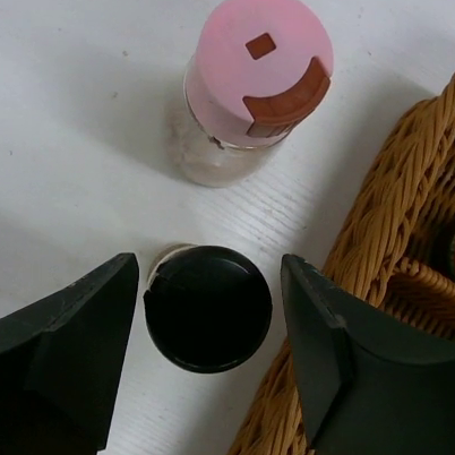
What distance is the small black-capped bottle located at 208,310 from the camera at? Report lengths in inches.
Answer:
About 5.5in
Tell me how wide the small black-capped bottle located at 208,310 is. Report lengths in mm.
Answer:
About 41mm
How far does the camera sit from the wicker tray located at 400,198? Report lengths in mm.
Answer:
About 201mm
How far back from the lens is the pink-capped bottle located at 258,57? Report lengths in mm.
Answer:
About 144mm
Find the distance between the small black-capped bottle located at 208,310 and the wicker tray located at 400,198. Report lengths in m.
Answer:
About 0.112m
